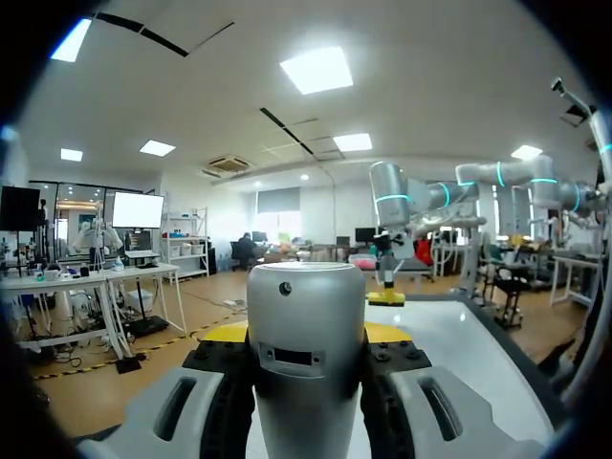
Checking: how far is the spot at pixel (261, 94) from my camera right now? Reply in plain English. The z-distance from the camera to the spot at pixel (261, 94) is 1841 millimeters.
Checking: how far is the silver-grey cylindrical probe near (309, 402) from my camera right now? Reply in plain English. The z-distance from the camera to the silver-grey cylindrical probe near (309, 402) is 66 millimeters.
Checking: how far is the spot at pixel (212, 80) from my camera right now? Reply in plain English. The z-distance from the camera to the spot at pixel (212, 80) is 1449 millimeters.
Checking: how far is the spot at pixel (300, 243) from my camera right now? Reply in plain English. The z-distance from the camera to the spot at pixel (300, 243) is 5294 millimeters.
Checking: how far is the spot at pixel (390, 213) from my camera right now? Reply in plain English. The z-distance from the camera to the spot at pixel (390, 213) is 519 millimeters.
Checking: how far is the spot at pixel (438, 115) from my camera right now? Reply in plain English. The z-distance from the camera to the spot at pixel (438, 115) is 1985 millimeters.
